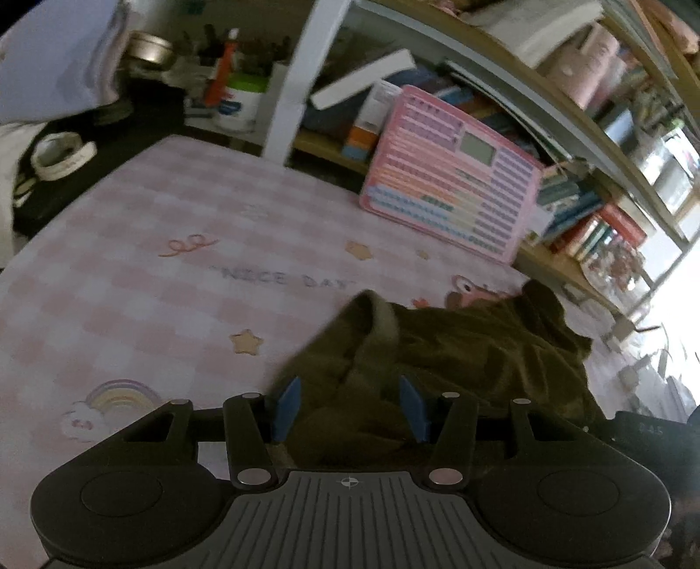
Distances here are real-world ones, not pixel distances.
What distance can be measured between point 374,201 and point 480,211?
0.614 feet

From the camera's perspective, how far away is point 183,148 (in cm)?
41.2

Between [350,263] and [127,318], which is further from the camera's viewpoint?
[350,263]

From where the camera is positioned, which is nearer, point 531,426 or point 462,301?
point 531,426

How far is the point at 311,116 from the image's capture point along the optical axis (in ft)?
1.621

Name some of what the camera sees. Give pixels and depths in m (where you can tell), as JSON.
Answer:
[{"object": "pink checked table mat", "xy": [153, 272], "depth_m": 0.256}, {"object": "white tub", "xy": [241, 105], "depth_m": 0.460}, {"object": "olive-green garment", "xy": [460, 350], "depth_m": 0.291}, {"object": "metal tin", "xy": [151, 48]}, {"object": "pink toy tablet", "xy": [455, 188], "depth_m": 0.486}, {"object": "bookshelf", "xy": [591, 228]}]

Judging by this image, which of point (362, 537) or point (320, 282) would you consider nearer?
point (362, 537)

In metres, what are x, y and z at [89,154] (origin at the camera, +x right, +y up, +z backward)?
(-0.303, 0.170, -0.257)

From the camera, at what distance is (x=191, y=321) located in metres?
0.243

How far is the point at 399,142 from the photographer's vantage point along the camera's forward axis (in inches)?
17.47

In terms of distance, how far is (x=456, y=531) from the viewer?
4.3 cm

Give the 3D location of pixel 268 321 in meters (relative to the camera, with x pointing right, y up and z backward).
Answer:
(-0.072, -0.018, -0.276)

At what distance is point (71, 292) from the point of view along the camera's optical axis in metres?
0.203

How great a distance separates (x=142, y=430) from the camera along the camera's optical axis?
0.237 feet

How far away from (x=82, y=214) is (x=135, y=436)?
32.7cm

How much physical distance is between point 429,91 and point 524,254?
1.156 ft

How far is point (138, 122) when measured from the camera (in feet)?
1.116

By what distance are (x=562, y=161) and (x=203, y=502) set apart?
2.431 ft
